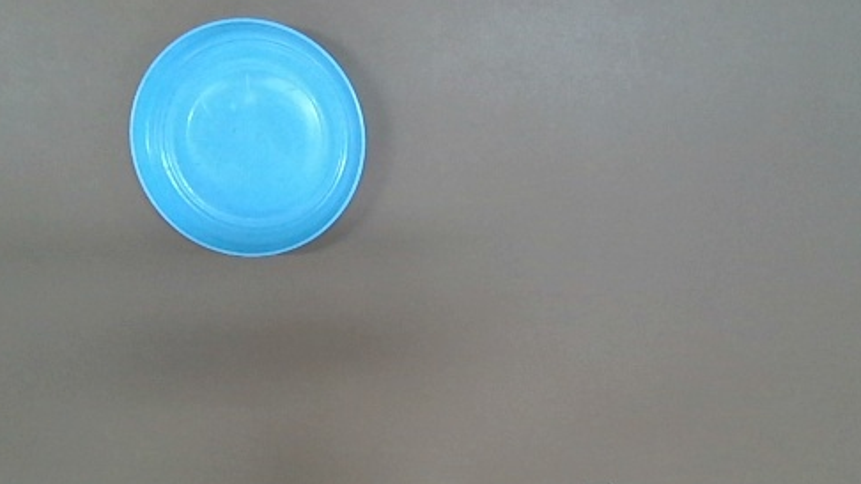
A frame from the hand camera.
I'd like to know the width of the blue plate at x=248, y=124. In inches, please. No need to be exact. 8 inches.
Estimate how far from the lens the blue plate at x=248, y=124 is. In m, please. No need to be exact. 0.59 metres.
